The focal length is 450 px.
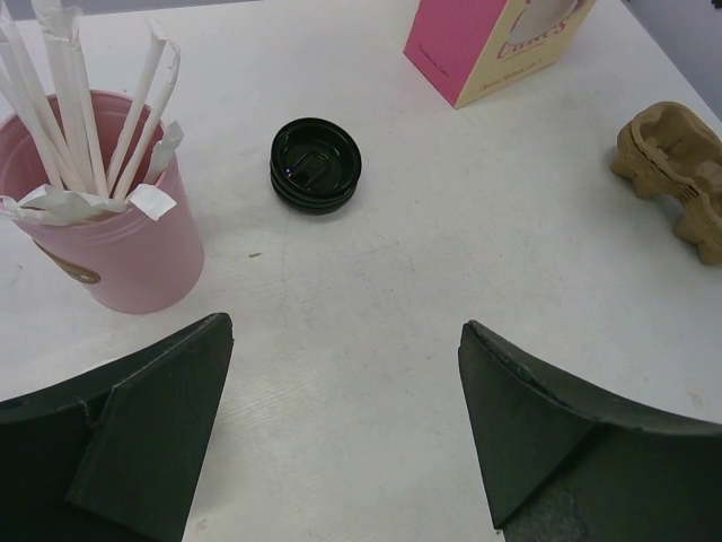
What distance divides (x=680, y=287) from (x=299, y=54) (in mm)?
533

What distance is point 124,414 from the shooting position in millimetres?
83

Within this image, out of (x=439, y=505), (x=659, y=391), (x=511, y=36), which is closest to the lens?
(x=439, y=505)

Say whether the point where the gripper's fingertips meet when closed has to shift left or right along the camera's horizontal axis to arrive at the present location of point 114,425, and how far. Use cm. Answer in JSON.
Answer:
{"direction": "left", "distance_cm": 3.9}

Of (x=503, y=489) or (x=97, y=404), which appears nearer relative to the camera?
(x=97, y=404)

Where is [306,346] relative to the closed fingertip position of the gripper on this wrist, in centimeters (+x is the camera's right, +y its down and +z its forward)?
(-4.2, 4.6, 25.3)

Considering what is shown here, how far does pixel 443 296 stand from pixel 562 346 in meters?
0.132

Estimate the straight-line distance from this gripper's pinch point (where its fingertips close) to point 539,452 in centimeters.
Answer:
8.0

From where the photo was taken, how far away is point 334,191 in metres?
0.432

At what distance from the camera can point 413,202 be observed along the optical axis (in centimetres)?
48.8

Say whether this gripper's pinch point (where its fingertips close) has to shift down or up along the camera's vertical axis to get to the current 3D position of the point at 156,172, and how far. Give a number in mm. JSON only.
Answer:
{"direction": "up", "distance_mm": 79}

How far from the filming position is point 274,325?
40.5 cm

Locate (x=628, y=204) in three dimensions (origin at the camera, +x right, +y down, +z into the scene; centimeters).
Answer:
(33.6, -8.8, 54.6)

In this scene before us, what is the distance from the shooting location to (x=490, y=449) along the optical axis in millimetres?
113

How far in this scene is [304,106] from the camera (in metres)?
0.514

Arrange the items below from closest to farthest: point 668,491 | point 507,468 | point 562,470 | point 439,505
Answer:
1. point 668,491
2. point 562,470
3. point 507,468
4. point 439,505

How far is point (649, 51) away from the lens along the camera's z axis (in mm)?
691

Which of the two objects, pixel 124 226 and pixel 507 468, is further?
pixel 124 226

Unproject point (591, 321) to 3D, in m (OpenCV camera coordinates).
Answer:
(0.248, 0.048, 0.469)

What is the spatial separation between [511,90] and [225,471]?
0.564 m

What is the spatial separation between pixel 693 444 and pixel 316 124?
438mm

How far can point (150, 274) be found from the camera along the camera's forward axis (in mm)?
331

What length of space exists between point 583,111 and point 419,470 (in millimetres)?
519

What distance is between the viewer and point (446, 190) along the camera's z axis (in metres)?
0.503

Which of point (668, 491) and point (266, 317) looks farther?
point (266, 317)

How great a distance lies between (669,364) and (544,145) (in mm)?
292

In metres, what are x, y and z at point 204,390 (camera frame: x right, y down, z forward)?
(-0.044, 0.032, 0.125)
